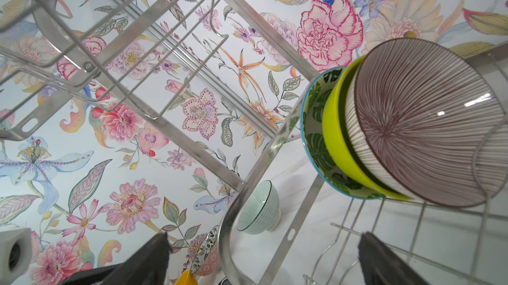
What's the distance from the claw tips to the lime green bowl at (337, 139)?
a. 6.0 centimetres
b. 9.2 centimetres
-> b
